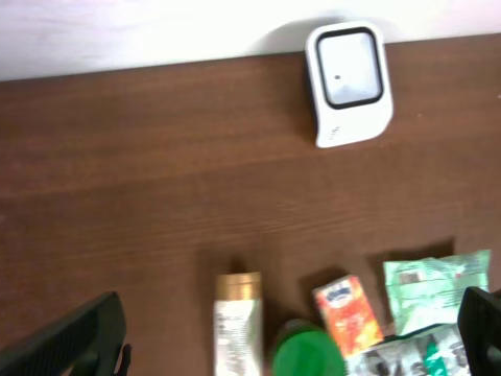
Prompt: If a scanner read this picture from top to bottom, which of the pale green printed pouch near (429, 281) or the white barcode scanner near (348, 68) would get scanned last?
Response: the pale green printed pouch

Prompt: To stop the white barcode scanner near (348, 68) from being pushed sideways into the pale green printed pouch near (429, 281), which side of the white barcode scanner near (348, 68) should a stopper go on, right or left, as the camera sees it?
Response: right

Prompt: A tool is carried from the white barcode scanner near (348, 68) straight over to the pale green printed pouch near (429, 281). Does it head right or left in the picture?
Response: right

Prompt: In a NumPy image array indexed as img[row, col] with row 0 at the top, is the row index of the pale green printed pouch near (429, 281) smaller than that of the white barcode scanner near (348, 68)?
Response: no

